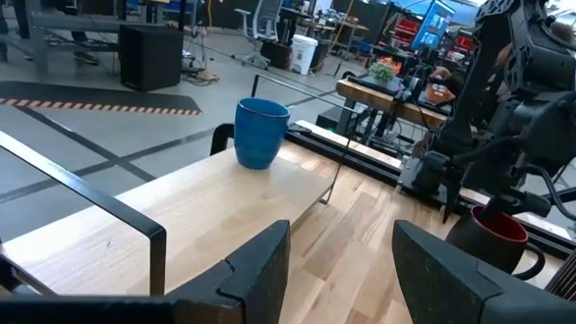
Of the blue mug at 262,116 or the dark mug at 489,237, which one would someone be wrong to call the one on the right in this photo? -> The blue mug.
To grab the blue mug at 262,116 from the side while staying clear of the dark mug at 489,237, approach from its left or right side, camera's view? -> Left.
